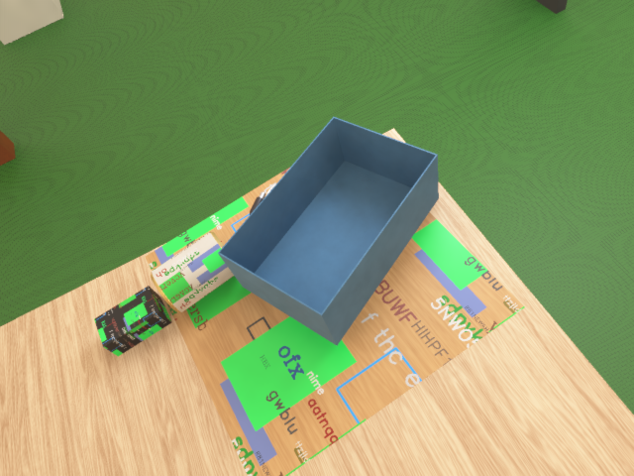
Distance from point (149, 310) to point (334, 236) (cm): 29
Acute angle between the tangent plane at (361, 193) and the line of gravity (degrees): 90
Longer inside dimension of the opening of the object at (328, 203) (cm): 27
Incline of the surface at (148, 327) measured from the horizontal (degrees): 90
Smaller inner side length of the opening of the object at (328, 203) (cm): 17
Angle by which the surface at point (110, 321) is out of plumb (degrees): 90
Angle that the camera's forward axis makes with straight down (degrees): 35
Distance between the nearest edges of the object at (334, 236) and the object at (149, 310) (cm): 12
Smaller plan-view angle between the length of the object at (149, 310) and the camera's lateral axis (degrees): 31
